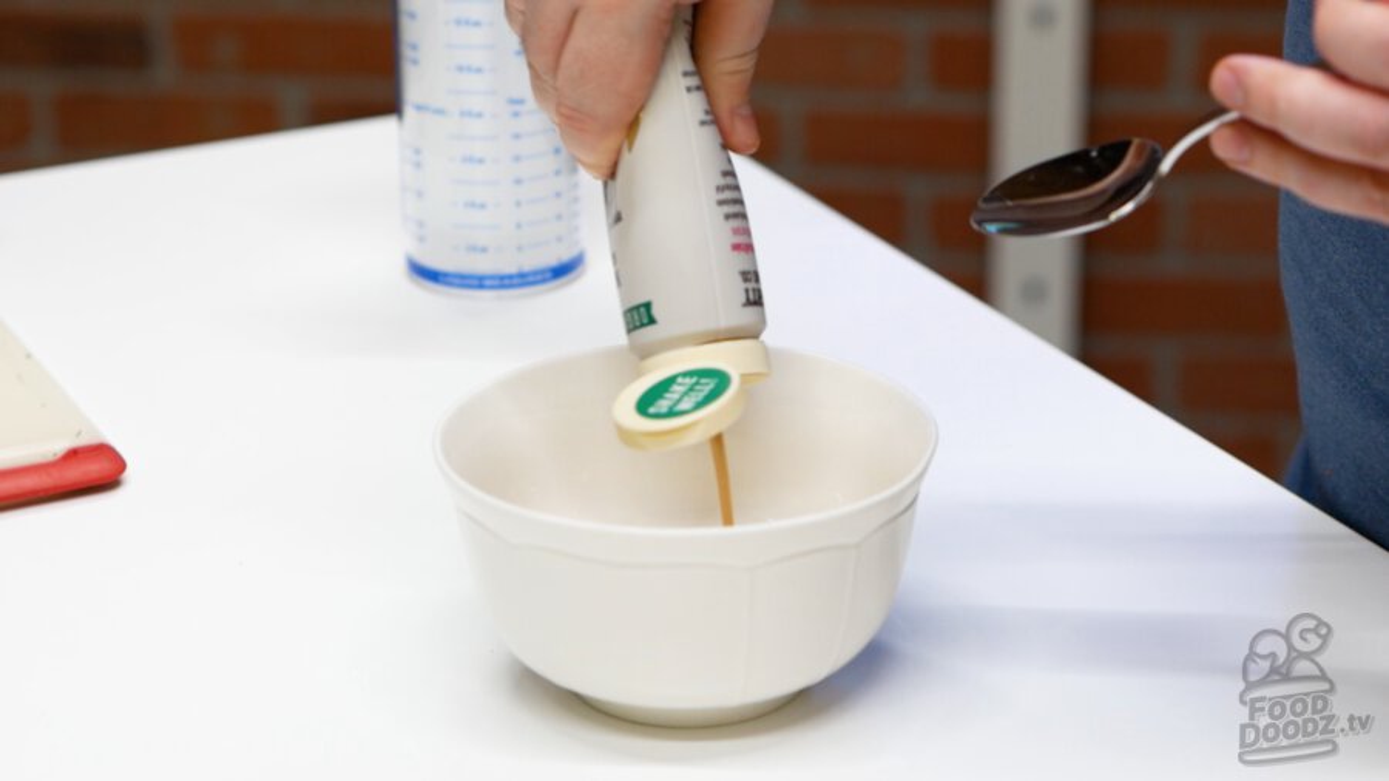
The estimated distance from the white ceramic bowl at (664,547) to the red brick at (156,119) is 1.54 metres.
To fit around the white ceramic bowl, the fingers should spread 0.15 metres.
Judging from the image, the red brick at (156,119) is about 0.18 metres long.
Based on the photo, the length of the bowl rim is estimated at 0.15 metres.
